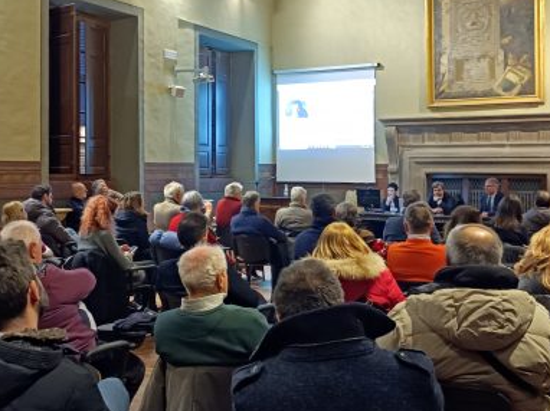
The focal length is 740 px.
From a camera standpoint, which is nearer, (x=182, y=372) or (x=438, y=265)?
(x=182, y=372)

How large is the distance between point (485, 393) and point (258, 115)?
35.5ft

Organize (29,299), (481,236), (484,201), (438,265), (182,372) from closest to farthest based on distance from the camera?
1. (29,299)
2. (182,372)
3. (481,236)
4. (438,265)
5. (484,201)

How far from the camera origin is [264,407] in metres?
1.78

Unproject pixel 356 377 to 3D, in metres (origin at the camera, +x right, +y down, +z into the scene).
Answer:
(0.19, 0.40, 1.77)

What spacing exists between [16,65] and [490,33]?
7218 mm

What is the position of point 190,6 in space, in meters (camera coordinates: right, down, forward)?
(-1.27, -3.00, 10.91)

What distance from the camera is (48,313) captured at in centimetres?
310

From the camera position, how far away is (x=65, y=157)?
9268mm

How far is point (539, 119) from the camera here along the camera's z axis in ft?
36.2

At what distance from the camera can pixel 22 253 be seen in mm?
1989

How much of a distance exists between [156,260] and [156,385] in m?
3.28

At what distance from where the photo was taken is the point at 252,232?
22.0 feet

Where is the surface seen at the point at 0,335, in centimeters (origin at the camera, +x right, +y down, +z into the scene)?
(-69, 33, 184)

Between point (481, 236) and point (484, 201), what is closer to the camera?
point (481, 236)

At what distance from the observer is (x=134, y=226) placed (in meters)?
6.28

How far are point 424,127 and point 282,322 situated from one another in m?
10.5

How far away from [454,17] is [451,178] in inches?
101

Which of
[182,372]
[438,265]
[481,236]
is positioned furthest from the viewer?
[438,265]

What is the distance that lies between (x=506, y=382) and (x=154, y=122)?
847 cm

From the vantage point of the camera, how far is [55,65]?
9.17 metres

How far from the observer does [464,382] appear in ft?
7.89

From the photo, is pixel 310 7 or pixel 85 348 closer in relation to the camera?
pixel 85 348
